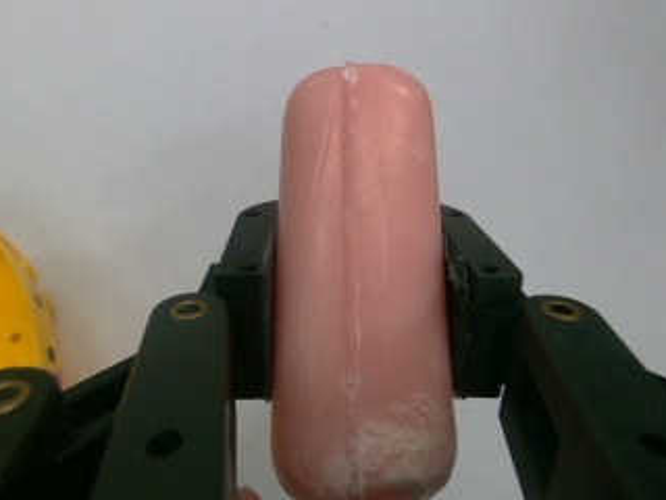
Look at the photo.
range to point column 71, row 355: 19.7 cm
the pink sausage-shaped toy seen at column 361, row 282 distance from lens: 8.1 cm
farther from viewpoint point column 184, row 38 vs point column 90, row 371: point column 184, row 38
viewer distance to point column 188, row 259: 22.5 cm
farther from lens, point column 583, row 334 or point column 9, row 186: point column 9, row 186
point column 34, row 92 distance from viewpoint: 25.3 cm
